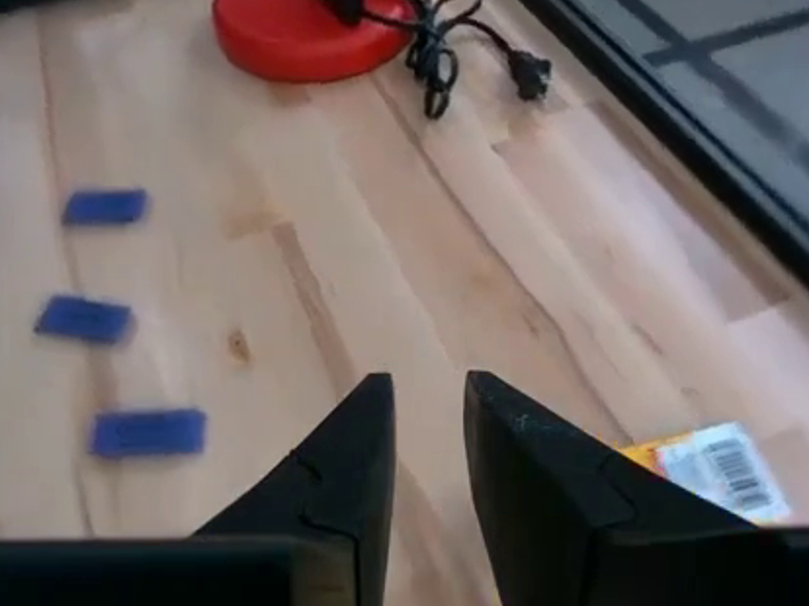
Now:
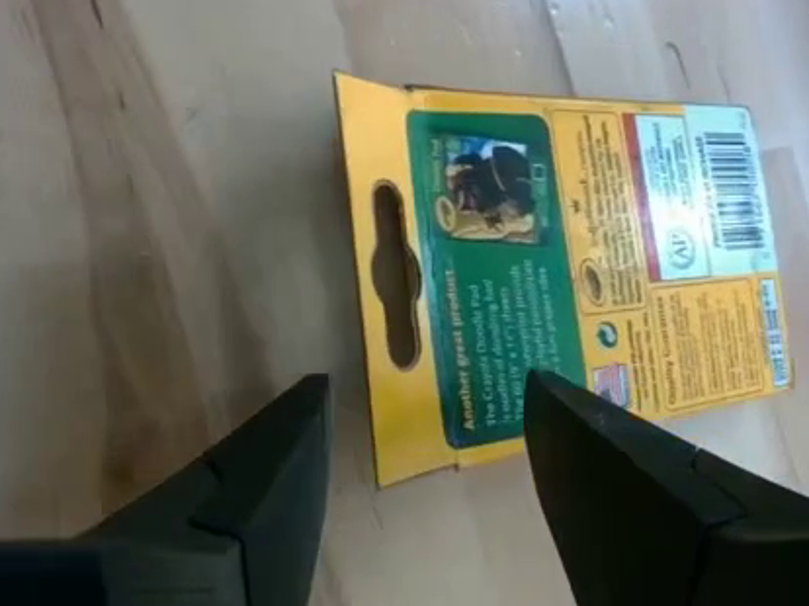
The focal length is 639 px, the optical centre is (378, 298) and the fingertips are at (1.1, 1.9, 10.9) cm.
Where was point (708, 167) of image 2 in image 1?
[715, 464]
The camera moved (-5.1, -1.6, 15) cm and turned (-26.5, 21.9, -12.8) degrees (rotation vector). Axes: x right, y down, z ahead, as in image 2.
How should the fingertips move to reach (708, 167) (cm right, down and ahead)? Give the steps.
Same point in image 1: (715, 464)
Lens distortion: small
With the camera's turn undone = (715, 464) rotated by (26.5, -21.9, 12.8) degrees = (431, 197)
Disparity in x = 431 - 708 = -277 px
Pixels from centre = 431 - 378 = 53 px
Depth = (focal length * move right - pixels from centre * move ahead) / disparity = (639 * (-5.1) - 53 * 15) / (-277) = (-3258.9 - 795) / (-277) = -4053.9 / (-277) = 14.6 cm
Right of the camera = (x - centre x) * depth / focal length = (708 - 378) * 14.6 / 639 = 7.5 cm
Down from the camera = (y - centre y) * depth / focal length = (167 - 298) * 14.6 / 639 = -3.0 cm
From the fingertips = (right, down, depth) - fingertips = (7.5, -3.0, 14.6) - (1.1, 1.9, 10.9) = (6.4, -4.9, 3.7) cm
Between the fingers? no
